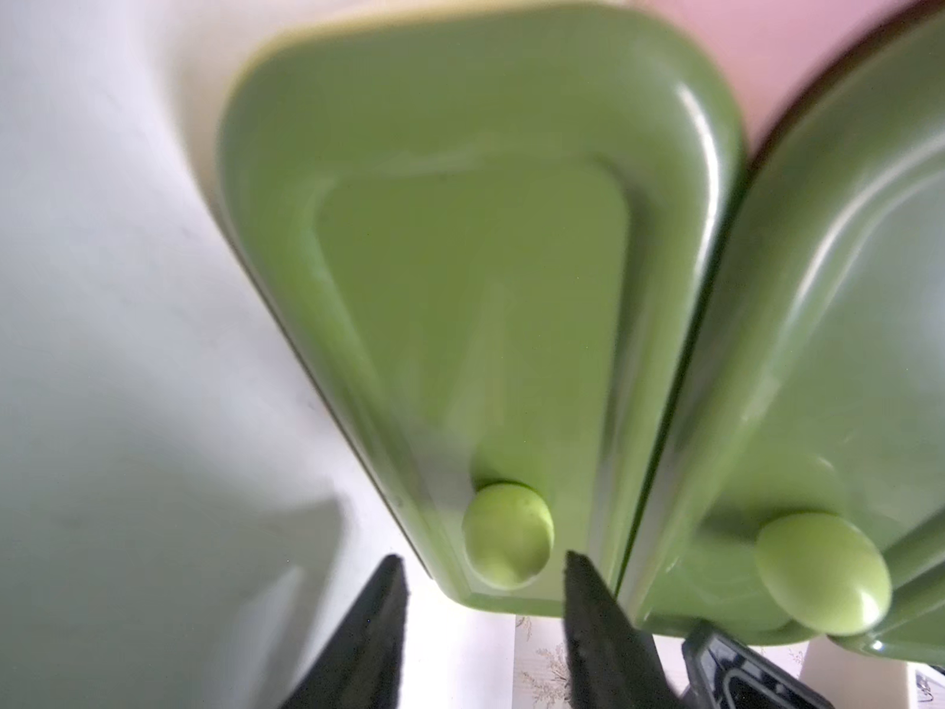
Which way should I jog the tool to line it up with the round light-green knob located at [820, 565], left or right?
right
